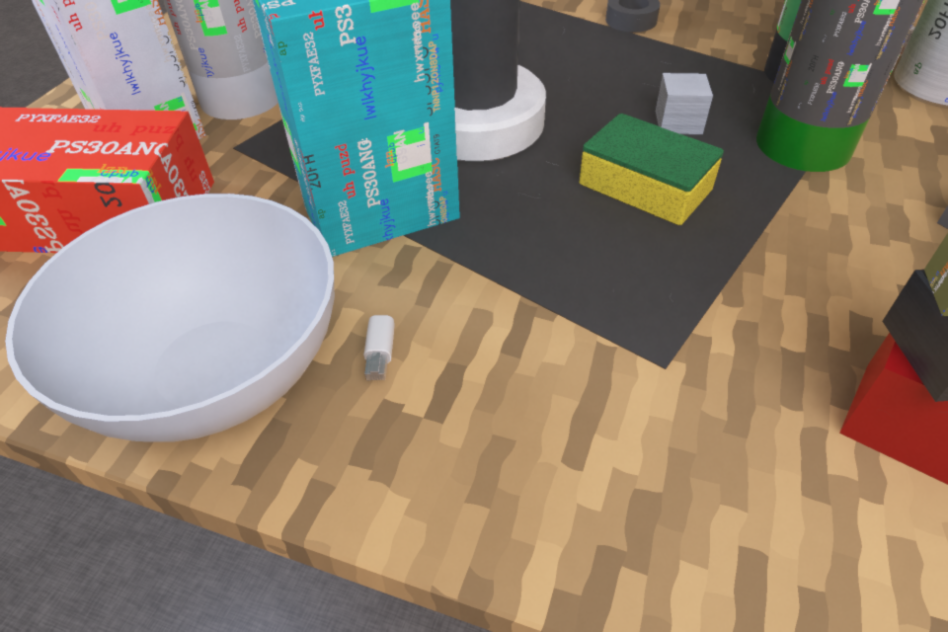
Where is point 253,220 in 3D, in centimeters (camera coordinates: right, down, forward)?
(-14.1, -6.1, 43.3)

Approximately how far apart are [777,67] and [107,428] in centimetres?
61.7

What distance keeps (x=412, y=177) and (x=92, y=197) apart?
21.3 cm

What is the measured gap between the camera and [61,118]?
49.7 centimetres

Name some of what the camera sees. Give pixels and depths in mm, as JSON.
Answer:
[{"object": "plug", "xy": [378, 347], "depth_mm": 409}]

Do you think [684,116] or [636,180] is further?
[684,116]

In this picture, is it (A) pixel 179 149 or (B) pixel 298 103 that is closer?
(B) pixel 298 103

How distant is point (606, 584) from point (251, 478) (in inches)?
7.62

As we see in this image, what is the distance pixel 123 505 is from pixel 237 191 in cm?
110.9

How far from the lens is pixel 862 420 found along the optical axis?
36.4cm

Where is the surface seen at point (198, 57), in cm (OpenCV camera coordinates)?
(-23.2, -21.8, 57.2)

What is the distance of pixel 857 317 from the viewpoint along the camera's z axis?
1.435 feet

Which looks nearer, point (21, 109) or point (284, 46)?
point (284, 46)

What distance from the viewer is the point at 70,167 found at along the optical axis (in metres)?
0.454

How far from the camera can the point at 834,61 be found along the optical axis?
1.570 ft

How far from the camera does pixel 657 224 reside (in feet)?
1.646

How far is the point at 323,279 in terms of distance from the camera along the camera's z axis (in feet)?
1.327

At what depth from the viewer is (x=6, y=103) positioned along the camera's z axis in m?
2.480
